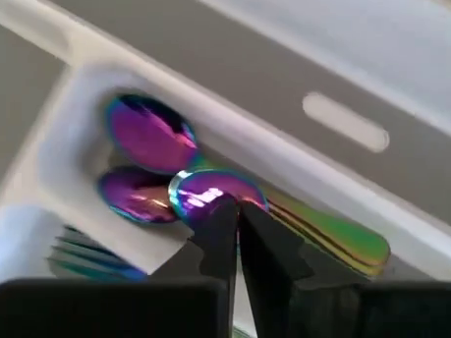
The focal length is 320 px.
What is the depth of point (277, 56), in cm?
14.9
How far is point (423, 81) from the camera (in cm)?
13.4
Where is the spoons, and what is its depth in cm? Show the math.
Location: (153, 151)
Endpoints: (116, 98), (186, 168)
Span in pixels = √((186 − 116)² + (168 − 98)²) = 99 px
Real span ≈ 4.0 cm
Distance from the camera = focal length × real span / span in pixels = 320 × 4.0 / 99 = 12.9 cm
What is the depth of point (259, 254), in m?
0.078
